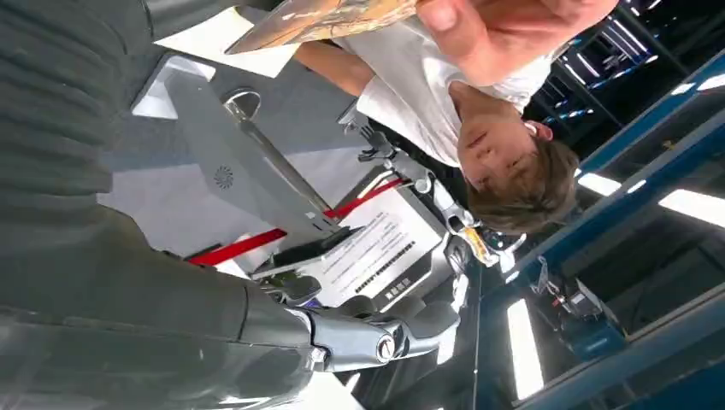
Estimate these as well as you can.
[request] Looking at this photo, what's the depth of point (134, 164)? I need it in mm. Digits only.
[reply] 1902
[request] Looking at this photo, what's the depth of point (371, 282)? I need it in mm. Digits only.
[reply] 7208
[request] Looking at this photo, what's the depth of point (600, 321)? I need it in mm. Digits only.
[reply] 1945
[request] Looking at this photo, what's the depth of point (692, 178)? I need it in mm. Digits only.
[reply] 3160
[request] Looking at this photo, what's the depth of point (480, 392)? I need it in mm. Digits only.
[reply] 2951
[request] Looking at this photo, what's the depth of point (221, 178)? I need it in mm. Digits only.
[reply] 1496
